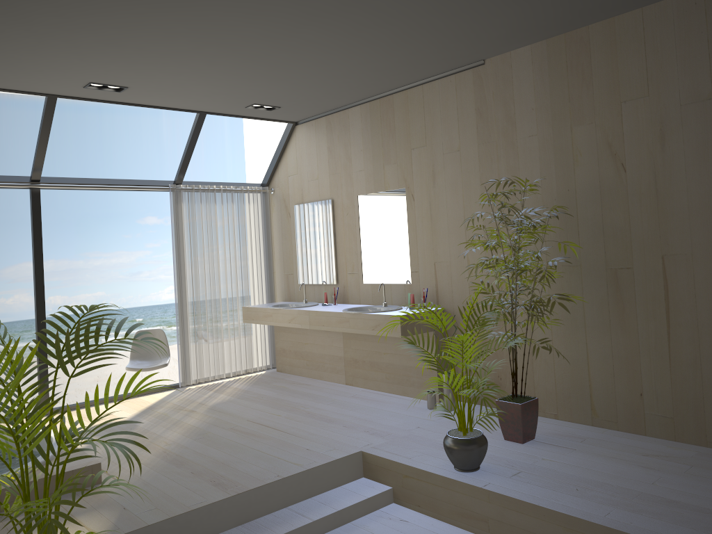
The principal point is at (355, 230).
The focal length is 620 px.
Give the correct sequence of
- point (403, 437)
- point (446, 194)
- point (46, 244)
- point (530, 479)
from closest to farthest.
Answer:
point (530, 479)
point (403, 437)
point (446, 194)
point (46, 244)

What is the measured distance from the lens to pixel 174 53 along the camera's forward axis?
4272mm

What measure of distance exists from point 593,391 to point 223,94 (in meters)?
3.83

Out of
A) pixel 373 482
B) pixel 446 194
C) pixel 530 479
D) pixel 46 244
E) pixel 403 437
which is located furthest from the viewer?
pixel 46 244

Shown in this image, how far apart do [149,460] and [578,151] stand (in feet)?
11.8

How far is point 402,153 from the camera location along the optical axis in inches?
219

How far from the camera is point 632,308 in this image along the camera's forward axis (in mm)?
4035

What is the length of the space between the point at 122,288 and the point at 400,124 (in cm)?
1224

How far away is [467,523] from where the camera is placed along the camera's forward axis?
3.38 meters

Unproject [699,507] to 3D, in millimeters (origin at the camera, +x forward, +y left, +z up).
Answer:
(2912, -1624, -1315)

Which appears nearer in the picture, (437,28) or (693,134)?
(693,134)

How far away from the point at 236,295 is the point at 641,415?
13.9ft

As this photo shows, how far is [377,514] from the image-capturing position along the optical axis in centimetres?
367

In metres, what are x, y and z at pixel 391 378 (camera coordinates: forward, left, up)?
(5.55, -0.32, -1.34)

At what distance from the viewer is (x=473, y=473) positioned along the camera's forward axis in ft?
11.5

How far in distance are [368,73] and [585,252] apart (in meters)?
2.21

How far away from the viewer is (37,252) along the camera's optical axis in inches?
219

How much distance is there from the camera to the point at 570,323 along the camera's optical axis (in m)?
4.37

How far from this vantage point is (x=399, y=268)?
564 cm

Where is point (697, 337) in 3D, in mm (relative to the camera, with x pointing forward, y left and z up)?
(3742, -2074, -654)

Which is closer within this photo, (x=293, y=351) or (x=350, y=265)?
(x=350, y=265)

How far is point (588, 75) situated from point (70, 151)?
46.4 feet

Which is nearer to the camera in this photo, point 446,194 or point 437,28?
point 437,28
